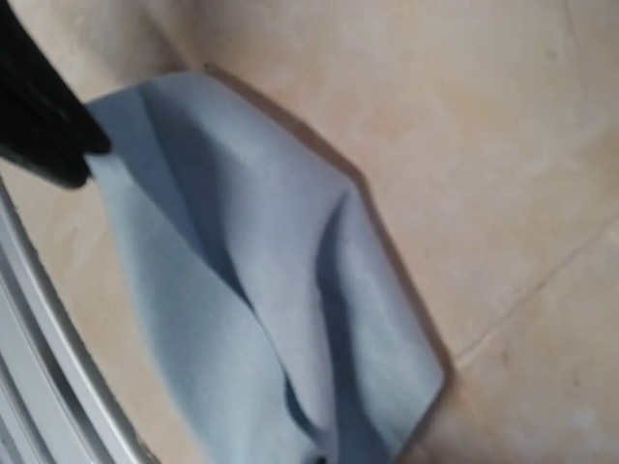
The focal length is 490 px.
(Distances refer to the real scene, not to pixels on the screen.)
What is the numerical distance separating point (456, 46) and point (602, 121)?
35 mm

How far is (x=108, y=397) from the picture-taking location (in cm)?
14.6

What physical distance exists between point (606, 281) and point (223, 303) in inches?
3.28

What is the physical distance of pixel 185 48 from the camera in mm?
135

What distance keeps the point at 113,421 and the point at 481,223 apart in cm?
12.4

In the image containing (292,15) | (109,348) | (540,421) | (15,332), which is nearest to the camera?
(540,421)

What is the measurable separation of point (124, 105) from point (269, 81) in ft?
0.124

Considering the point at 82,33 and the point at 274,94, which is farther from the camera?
the point at 82,33

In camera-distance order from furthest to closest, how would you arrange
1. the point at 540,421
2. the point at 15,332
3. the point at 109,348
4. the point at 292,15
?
the point at 15,332 → the point at 109,348 → the point at 292,15 → the point at 540,421

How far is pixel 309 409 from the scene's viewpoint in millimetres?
103

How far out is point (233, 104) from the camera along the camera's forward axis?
11.7cm

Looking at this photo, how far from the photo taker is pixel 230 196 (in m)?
0.117

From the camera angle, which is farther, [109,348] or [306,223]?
[109,348]

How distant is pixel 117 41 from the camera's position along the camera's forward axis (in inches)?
5.83

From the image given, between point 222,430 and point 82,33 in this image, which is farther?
point 82,33

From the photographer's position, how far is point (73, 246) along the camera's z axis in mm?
154

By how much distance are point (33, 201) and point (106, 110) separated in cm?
7.1

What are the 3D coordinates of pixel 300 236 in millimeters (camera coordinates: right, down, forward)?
(-1, 1, 105)

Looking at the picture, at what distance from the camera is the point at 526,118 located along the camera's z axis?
0.095m

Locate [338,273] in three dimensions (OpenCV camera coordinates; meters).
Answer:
(0.007, 0.009, 0.106)

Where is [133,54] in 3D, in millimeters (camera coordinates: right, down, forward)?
(-53, -56, 144)

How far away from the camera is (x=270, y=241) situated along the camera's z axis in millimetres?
110

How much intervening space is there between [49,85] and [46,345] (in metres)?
0.110
